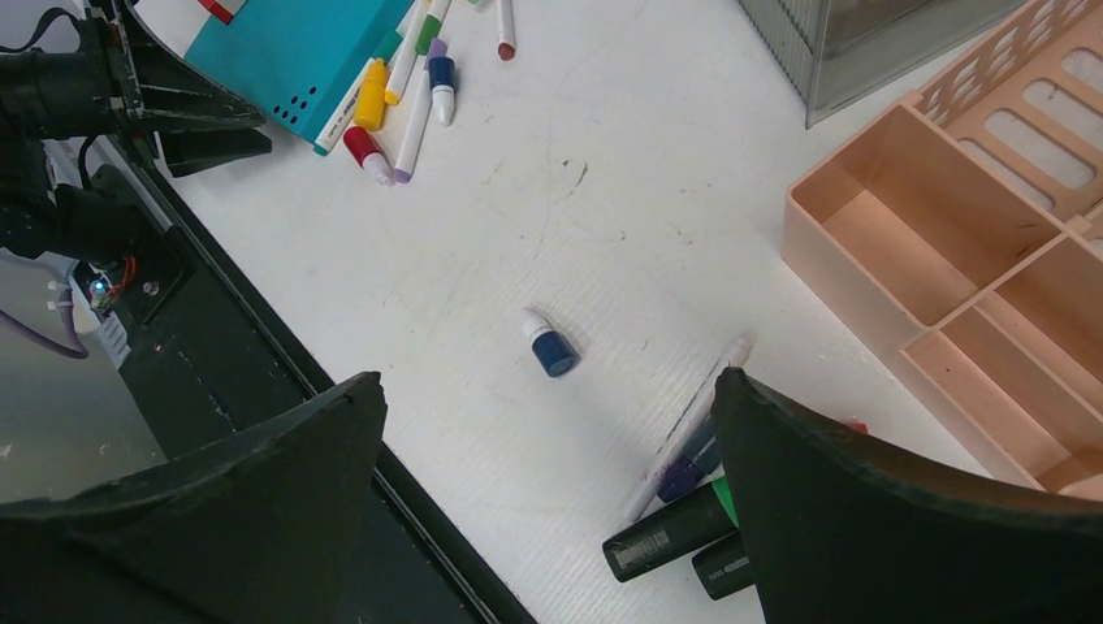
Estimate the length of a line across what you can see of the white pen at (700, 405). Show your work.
Physical size ≈ 13.2 cm
Edges: (624, 519), (751, 332)
Apparent size = √((751 - 624)² + (519 - 332)²) = 226 px
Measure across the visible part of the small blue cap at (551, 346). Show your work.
Physical size ≈ 2.7 cm
Edges: (543, 334), (566, 370)
Apparent size = √((566 - 543)² + (370 - 334)²) = 43 px
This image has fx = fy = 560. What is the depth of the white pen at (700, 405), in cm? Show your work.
Distance from the camera = focal length × physical size / apparent size = 560 × 13.2 / 226 = 32.7 cm
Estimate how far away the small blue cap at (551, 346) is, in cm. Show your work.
Distance from the camera = focal length × physical size / apparent size = 560 × 2.7 / 43 = 35.2 cm
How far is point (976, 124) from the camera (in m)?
0.306
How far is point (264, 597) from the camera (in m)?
0.088
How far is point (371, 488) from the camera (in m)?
0.390
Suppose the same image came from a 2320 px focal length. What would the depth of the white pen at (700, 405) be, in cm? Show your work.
Distance from the camera = focal length × physical size / apparent size = 2320 × 13.2 / 226 = 135.5 cm
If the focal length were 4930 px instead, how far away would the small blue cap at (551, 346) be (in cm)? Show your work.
Distance from the camera = focal length × physical size / apparent size = 4930 × 2.7 / 43 = 309.6 cm
